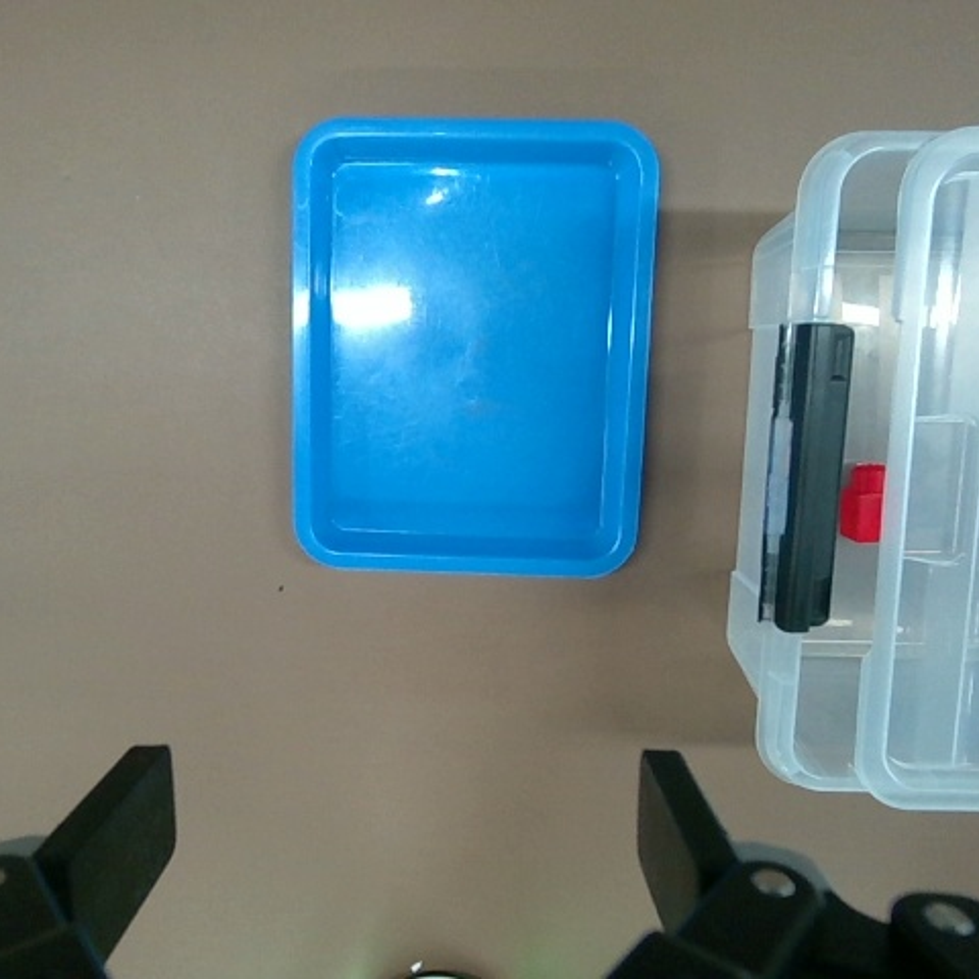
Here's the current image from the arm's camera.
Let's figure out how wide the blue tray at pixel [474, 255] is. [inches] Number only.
10.4

